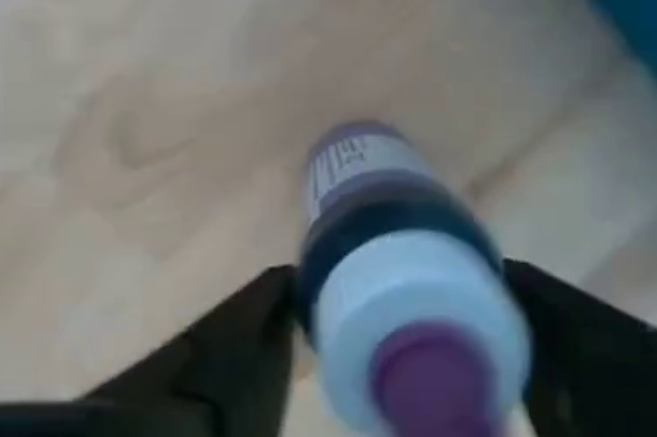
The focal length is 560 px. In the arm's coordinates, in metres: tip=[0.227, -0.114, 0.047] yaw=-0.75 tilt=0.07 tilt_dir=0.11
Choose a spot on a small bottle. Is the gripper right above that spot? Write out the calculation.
Small bottle: at (391, 268)
Going straight down, the gripper lands at: (364, 181)
Offset right in the picture ≈ -0.005 m (as if seen from straight overhead; perspective puts the point's pixel right of the landing spot)
Offset up in the picture ≈ 0.019 m (as if seen from straight overhead; perspective puts the point's pixel below the landing spot)
Picture right, in the arm's axes = (cos(yaw), sin(yaw)) = (cos(-0.75), sin(-0.75)) = (0.732, -0.682)
Picture up, in the arm's axes = (-sin(yaw), cos(yaw)) = (0.682, 0.732)
Move = offset right × picture right + offset up × picture up = -0.005 × (0.732, -0.682) + 0.019 × (0.682, 0.732) = (0.009, 0.017) m
Target = tip + move = (0.227, -0.114) + (0.009, 0.017) = (0.236, -0.097) m
Length of the move = √(0.009² + 0.017²) = 0.019 m
Lined up (within 0.02 m)? 0.019 < 0.02, so yes
